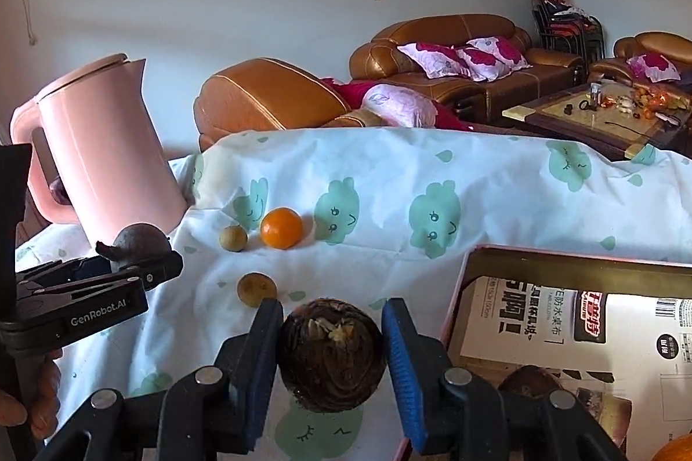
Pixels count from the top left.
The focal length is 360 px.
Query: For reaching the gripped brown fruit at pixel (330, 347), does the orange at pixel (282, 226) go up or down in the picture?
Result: Down.
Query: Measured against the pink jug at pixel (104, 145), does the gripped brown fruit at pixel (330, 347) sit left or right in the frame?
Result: Right.
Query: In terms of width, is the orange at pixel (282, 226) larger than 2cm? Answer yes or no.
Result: Yes.
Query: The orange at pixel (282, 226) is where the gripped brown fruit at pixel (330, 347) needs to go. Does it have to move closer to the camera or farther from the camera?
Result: Farther.
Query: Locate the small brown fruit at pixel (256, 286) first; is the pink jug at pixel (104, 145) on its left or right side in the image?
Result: Left.
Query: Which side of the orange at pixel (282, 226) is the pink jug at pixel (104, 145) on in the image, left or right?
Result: Left.
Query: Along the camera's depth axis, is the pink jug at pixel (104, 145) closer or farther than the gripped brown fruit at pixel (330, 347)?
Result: Farther.
